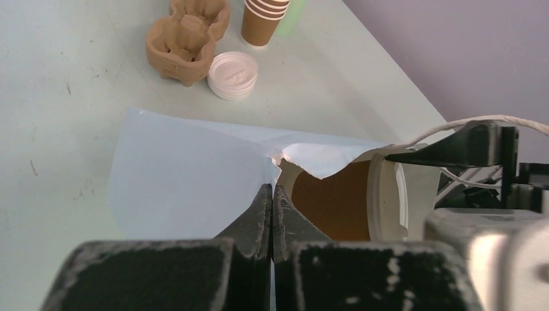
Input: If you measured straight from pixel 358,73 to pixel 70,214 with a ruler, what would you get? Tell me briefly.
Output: Straight-line distance, pixel 358,73 to pixel 70,214: 66.8 centimetres.
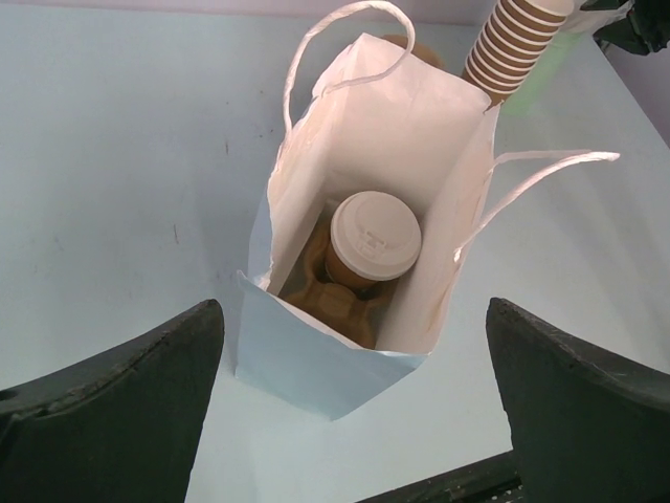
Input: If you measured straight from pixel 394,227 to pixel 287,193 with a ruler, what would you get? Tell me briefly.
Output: Straight-line distance, pixel 394,227 to pixel 287,193: 12.9 centimetres.
